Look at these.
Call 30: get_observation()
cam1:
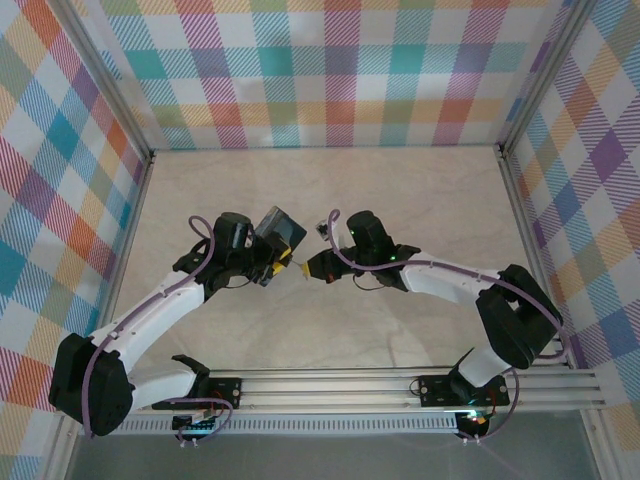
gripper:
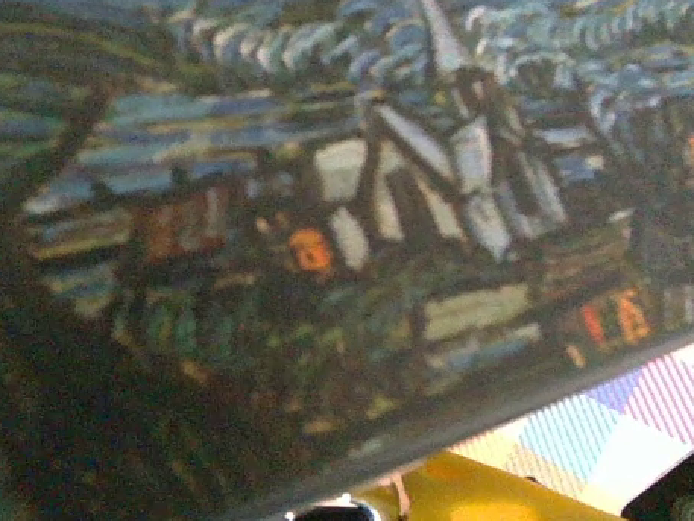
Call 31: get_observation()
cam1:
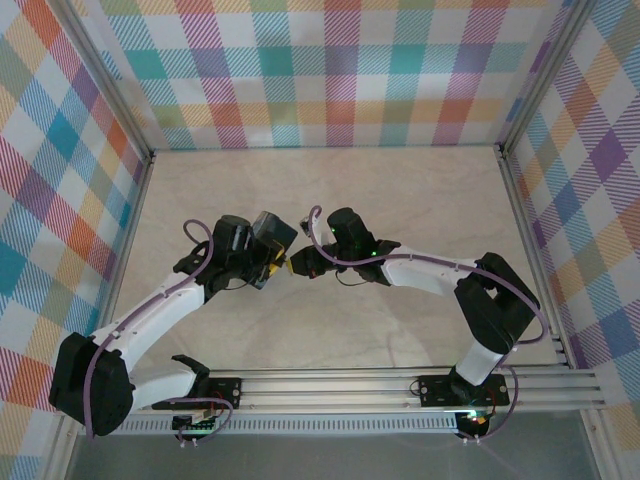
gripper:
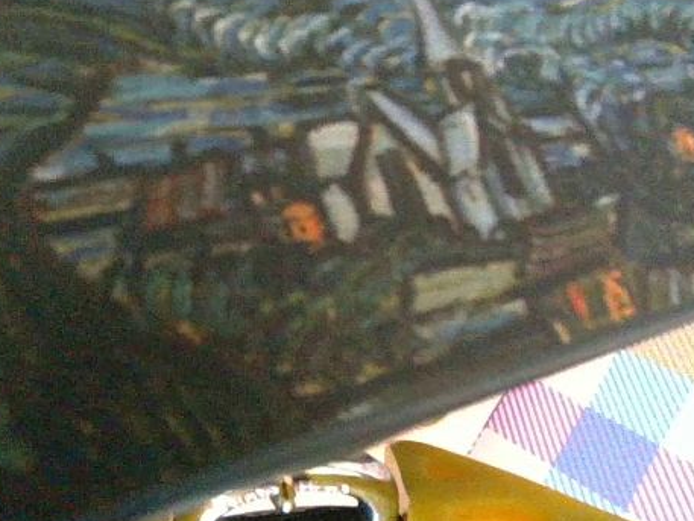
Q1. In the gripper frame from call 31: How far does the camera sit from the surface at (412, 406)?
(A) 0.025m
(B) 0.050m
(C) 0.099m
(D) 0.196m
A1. (B) 0.050m

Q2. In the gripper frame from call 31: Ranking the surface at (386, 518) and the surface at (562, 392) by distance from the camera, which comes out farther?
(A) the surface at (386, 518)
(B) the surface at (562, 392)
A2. (B) the surface at (562, 392)

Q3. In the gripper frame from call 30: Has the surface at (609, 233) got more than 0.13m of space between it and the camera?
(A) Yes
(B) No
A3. (B) No

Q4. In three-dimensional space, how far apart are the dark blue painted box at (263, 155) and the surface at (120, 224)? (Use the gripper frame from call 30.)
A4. 0.013m.

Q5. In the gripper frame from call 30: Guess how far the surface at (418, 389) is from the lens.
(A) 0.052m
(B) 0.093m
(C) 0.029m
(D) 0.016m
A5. (A) 0.052m

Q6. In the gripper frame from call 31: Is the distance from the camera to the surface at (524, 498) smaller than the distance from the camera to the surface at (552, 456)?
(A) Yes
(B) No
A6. (A) Yes

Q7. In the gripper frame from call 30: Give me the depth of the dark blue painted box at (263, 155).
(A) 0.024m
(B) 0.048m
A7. (B) 0.048m

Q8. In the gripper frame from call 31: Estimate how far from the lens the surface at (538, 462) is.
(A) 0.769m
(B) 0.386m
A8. (A) 0.769m

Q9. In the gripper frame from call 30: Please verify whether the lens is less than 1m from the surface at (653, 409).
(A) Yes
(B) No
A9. (A) Yes

